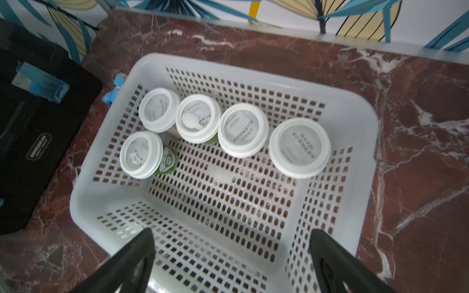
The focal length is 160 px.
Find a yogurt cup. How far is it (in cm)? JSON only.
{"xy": [298, 142], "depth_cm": 20.4}
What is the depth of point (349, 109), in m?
0.180
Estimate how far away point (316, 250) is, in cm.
9.1
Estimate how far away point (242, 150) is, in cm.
21.7
